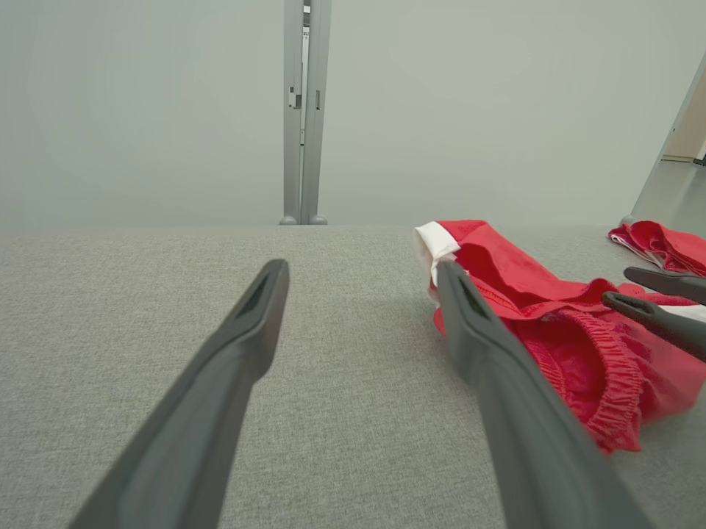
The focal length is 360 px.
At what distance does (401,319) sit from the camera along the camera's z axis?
30.7cm

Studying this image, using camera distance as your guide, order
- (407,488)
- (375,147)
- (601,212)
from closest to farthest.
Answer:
(407,488), (375,147), (601,212)

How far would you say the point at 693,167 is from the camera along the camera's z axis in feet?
11.223

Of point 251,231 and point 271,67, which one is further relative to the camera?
point 271,67

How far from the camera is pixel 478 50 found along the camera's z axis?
27.52 inches

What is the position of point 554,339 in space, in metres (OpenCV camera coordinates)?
(0.136, 0.050, 0.242)

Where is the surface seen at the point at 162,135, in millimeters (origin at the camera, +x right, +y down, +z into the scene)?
(-349, -238, 643)

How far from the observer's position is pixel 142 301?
11.68 inches

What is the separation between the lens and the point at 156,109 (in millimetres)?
618

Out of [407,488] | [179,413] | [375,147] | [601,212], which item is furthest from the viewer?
[601,212]

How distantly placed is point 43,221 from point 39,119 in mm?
197

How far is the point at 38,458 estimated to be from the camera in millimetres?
186

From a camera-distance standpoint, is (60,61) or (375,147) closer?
(60,61)

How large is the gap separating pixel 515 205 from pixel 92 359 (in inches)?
36.92

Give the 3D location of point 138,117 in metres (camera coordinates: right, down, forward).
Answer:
(-0.381, -0.263, 0.618)

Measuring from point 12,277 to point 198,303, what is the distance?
184mm

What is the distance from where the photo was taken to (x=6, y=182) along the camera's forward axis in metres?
0.617

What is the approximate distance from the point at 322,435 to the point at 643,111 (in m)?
1.107

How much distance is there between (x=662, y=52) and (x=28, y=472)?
125.1cm

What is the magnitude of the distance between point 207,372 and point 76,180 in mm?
776

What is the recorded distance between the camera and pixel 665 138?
914 mm

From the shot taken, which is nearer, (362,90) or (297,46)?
(297,46)

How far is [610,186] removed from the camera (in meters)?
0.969
